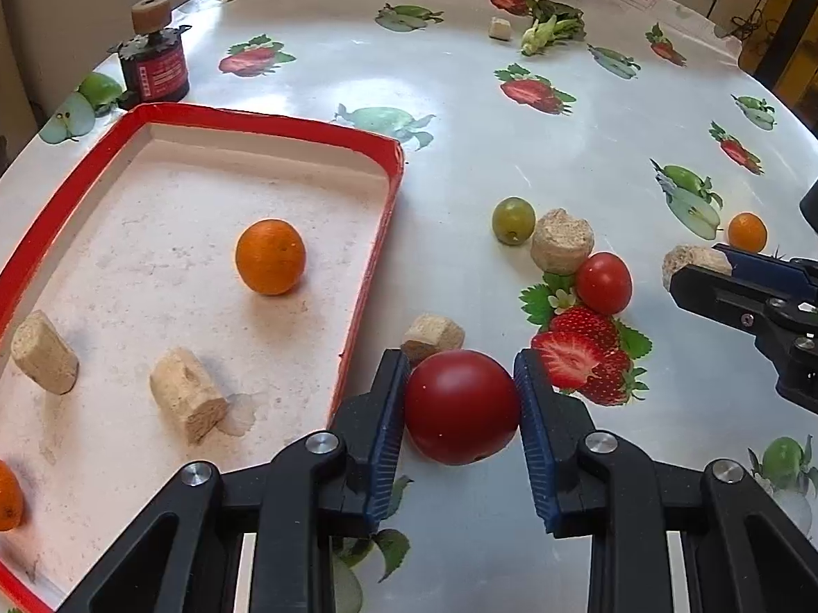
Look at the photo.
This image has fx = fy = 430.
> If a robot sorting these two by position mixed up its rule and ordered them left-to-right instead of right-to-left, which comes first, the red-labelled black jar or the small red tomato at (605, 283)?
the red-labelled black jar
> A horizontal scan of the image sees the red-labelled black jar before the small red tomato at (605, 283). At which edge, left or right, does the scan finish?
right
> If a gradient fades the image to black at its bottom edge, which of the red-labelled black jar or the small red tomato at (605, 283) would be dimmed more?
the small red tomato
